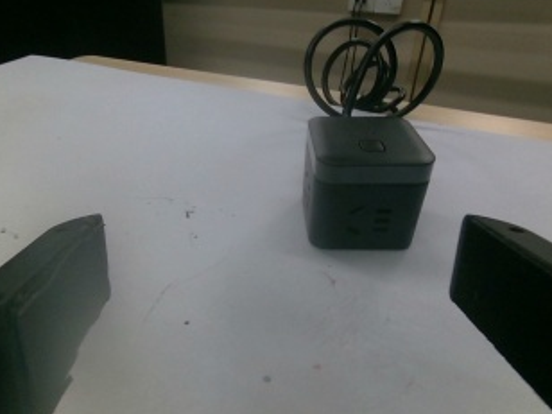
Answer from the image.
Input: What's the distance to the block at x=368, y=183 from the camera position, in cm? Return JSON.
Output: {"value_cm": 19.9}
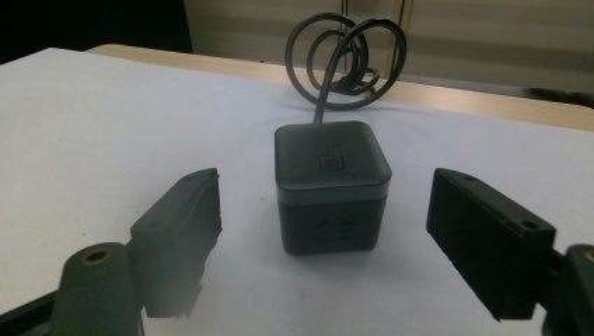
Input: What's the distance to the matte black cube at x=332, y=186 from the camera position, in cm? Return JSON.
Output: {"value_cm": 15.0}
